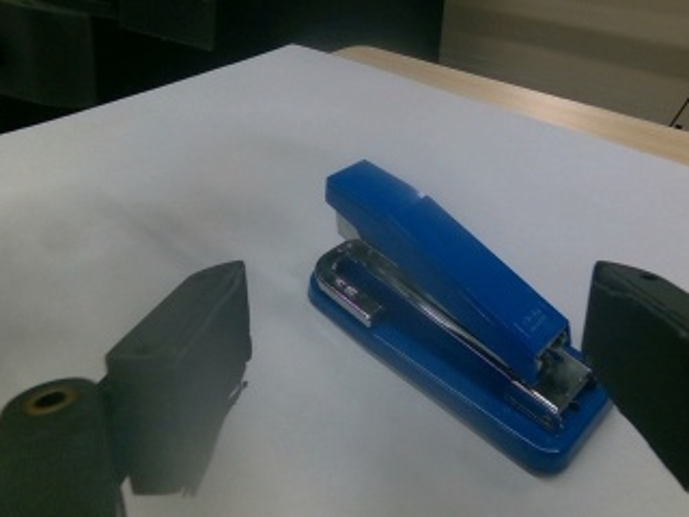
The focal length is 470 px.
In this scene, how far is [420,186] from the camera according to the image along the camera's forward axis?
0.292 metres

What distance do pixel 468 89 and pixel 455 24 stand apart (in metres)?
1.151

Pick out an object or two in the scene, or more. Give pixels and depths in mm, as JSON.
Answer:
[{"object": "stapler", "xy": [455, 281], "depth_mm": 163}]

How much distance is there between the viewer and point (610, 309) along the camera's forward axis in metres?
0.073

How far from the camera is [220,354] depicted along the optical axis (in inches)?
3.31

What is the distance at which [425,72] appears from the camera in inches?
19.44

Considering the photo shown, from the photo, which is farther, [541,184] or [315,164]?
[315,164]

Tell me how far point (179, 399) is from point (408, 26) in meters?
1.231

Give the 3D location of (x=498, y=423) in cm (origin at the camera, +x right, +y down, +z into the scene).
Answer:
(5.3, 5.7, 15.8)

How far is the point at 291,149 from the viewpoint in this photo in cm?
34.1

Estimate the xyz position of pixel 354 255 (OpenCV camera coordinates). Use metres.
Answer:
(0.005, -0.001, 0.208)

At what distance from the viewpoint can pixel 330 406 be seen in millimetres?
180

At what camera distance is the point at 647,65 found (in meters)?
1.154

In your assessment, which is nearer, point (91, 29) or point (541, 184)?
point (91, 29)

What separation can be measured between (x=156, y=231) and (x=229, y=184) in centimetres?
5.8

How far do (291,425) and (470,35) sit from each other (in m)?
1.508

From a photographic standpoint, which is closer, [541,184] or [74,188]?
[541,184]

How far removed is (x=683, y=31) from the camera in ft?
3.518
